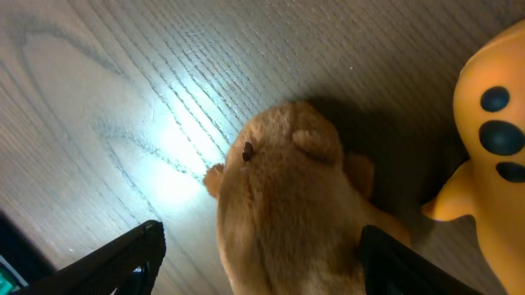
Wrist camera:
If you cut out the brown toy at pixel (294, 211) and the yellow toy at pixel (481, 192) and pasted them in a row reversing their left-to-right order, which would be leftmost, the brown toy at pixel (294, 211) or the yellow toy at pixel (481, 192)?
the yellow toy
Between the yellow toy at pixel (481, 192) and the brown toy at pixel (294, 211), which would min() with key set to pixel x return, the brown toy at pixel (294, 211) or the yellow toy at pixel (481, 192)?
the brown toy
